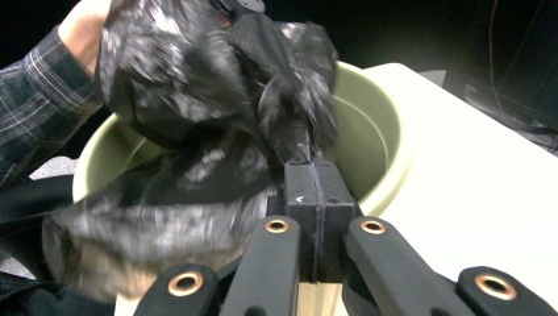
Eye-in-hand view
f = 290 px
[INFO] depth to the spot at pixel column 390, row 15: 119.7 centimeters.
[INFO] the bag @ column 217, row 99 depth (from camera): 14.6 centimeters.
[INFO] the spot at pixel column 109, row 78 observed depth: 15.9 centimeters.
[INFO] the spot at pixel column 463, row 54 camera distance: 143.0 centimeters.
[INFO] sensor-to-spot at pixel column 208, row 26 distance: 15.2 centimeters.
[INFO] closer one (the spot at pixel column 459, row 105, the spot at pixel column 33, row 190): The spot at pixel column 33, row 190.
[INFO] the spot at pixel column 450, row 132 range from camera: 46.2 centimeters.
